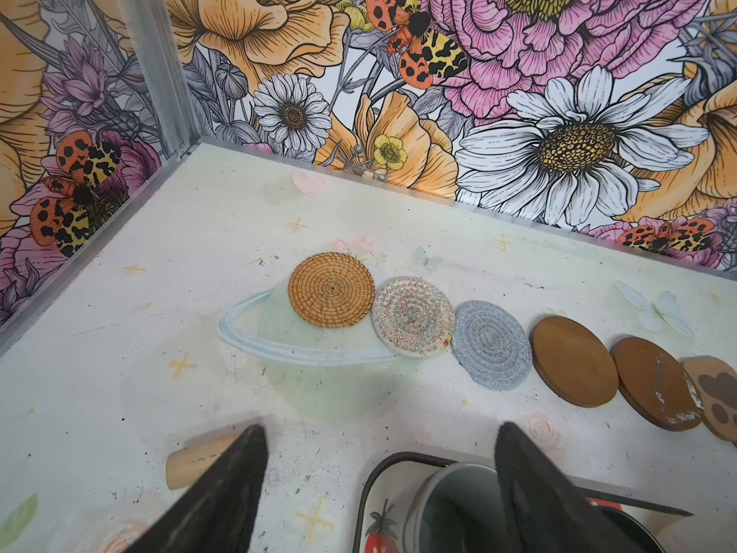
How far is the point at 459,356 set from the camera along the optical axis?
0.36m

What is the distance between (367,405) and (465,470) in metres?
0.14

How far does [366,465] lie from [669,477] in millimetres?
330

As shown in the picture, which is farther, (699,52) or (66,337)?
(699,52)

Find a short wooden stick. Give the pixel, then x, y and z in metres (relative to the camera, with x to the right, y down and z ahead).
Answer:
(196, 462), at (-0.135, 0.137, 0.257)

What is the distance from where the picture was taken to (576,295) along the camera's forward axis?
45.7 centimetres

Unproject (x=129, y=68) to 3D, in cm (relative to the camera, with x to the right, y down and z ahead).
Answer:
(-33.2, -27.1, 44.0)

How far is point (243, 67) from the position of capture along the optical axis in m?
0.47

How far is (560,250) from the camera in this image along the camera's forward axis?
0.51 metres

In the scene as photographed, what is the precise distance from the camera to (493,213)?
1.842ft

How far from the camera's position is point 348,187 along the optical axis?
52.2 centimetres

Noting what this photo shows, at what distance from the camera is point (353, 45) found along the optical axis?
422 millimetres

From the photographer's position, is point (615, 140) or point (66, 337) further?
point (615, 140)

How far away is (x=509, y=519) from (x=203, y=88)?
0.63m

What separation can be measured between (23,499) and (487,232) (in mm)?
573

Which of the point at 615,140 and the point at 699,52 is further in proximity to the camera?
the point at 615,140

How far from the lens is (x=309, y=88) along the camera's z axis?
0.48 metres

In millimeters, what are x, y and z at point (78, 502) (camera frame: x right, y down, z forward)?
(-222, 163, 256)

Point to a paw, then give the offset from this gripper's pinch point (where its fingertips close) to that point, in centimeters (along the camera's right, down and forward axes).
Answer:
(736, 416), offset (45.6, 11.5, 27.4)
